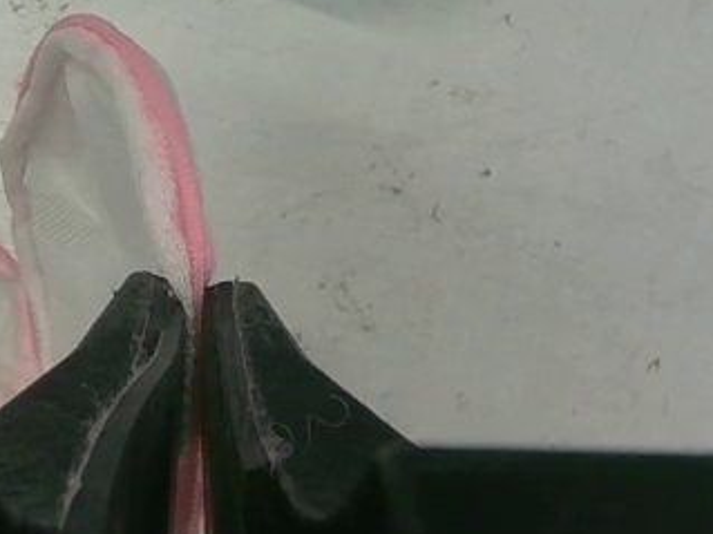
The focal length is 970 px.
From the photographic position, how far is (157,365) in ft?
0.340

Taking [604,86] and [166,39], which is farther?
[604,86]

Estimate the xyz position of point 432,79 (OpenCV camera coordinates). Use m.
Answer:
(0.033, -0.084, 0.435)

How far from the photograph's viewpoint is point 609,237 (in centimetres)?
44.3

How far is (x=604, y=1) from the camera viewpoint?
1.515 ft

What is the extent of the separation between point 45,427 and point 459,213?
1.162 ft

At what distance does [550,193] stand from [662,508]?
41.3cm

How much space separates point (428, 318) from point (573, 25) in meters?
0.154

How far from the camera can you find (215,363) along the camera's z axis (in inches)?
4.26

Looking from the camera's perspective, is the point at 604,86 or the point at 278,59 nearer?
the point at 278,59

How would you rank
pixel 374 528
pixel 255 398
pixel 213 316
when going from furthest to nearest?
pixel 213 316, pixel 255 398, pixel 374 528

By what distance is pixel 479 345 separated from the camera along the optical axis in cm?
42.1

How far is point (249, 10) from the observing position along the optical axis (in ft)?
1.375

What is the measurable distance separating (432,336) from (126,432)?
33.6 cm

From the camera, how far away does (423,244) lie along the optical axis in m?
0.422

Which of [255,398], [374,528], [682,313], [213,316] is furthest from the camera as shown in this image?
[682,313]

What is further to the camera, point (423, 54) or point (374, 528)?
point (423, 54)

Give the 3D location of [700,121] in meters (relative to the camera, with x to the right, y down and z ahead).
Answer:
(0.154, -0.067, 0.463)

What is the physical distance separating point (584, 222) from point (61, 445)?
0.383 m

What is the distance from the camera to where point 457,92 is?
1.433 feet

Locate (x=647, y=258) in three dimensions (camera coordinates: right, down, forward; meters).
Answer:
(0.124, -0.005, 0.446)

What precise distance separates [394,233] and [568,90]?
0.107 metres

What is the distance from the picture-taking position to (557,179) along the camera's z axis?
442 mm
